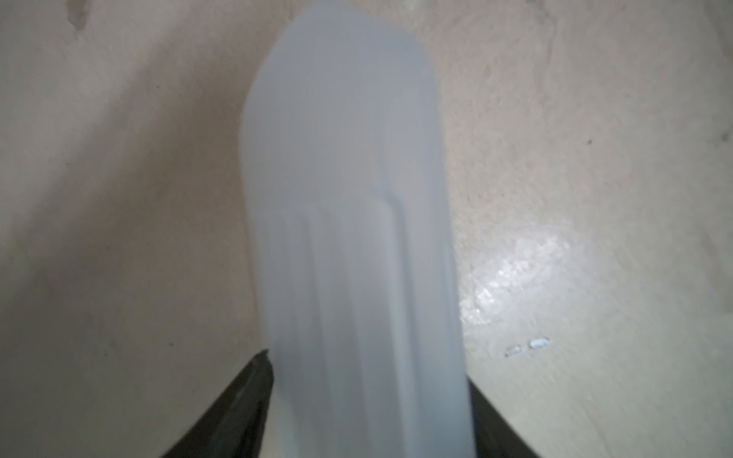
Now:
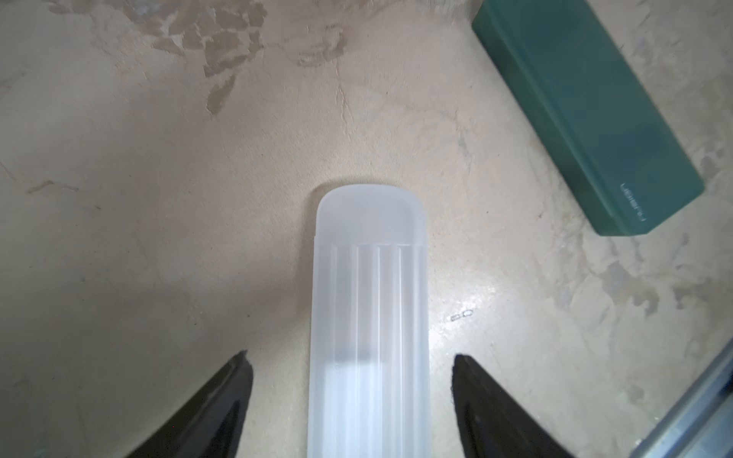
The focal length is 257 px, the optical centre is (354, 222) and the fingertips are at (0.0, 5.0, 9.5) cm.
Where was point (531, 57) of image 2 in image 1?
out of view
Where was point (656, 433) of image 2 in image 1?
out of view
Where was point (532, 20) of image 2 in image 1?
out of view
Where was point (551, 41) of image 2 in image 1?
out of view
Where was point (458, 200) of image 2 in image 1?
[524, 124]
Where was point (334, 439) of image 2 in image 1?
out of view
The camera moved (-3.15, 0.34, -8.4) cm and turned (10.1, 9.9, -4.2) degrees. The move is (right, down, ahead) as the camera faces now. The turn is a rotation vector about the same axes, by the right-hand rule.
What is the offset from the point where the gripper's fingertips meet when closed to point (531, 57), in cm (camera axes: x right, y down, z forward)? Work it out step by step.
Same point in image 1: out of view, so can't triangulate
Estimated depth ≈ 18.9 cm
Right of the camera ≈ 13.1 cm
Down from the camera ≈ -11.4 cm
From the fingertips = (right, down, depth) − fingertips = (13.1, -11.4, 18.9) − (0.0, 5.0, 9.5) = (13.1, -16.4, 9.4) cm
Between the fingers? no
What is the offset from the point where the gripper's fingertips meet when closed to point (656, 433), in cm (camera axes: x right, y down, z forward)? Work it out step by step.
Same point in image 1: out of view, so can't triangulate
Estimated depth ≈ 18.0 cm
Right of the camera ≈ 21.2 cm
Down from the camera ≈ 13.8 cm
From the fingertips = (right, down, depth) − fingertips = (21.2, 13.8, 18.0) − (0.0, 5.0, 9.5) = (21.2, 8.8, 8.5) cm
Between the fingers? no
